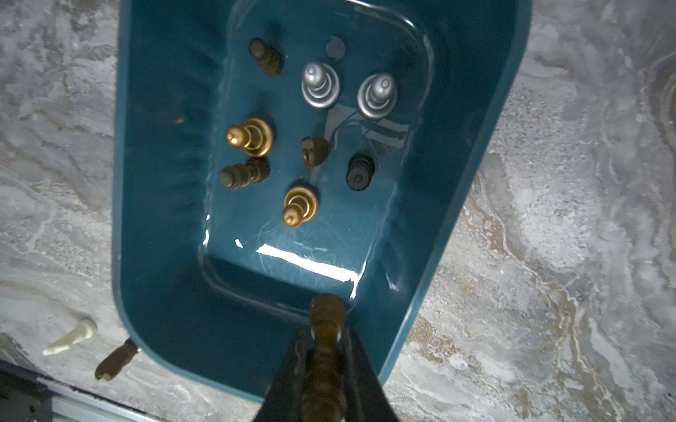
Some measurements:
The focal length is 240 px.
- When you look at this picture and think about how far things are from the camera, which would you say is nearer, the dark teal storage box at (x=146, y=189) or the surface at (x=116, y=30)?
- the dark teal storage box at (x=146, y=189)
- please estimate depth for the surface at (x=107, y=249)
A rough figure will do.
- 204 mm
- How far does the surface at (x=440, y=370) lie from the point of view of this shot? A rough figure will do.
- 204 mm
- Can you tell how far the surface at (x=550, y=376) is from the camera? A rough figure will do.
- 195 mm
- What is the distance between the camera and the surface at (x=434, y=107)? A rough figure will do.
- 148 mm
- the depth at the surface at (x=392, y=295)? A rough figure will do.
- 143 mm
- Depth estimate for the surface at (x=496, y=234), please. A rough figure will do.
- 173 mm
